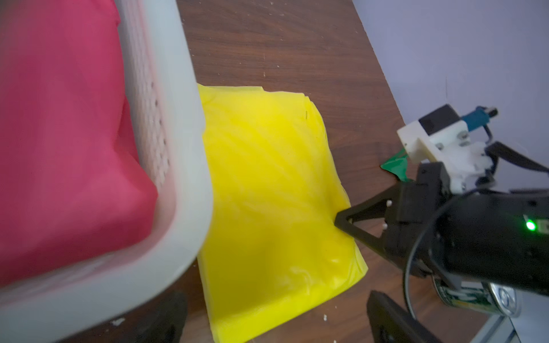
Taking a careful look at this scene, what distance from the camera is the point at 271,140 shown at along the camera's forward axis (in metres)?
0.213

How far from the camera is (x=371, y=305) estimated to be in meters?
0.087

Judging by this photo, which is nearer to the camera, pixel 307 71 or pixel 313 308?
pixel 313 308

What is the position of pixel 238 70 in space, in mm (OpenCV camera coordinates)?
(-45, -131, 241)

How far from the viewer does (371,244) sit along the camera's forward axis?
17.7 centimetres

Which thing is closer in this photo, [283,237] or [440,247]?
[440,247]

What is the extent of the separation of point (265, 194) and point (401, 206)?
0.115 metres

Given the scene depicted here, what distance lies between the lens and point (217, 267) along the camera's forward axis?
15.7 centimetres

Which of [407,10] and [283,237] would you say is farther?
[407,10]

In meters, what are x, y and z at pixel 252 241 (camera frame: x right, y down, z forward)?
(-0.020, 0.050, 0.176)

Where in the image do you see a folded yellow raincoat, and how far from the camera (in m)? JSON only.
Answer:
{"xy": [267, 193], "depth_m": 0.194}

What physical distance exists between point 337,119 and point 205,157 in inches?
10.13

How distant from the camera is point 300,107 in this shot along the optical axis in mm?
246

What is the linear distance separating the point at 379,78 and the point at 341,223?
322 mm

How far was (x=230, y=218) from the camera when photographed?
17.4 cm

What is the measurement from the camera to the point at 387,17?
38.5 cm

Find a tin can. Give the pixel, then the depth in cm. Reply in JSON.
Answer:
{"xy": [475, 297], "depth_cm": 22.3}

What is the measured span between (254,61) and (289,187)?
16.9 centimetres

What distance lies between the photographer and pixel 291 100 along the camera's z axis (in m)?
0.243

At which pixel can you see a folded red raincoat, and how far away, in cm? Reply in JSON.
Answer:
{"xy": [65, 134], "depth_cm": 9.1}
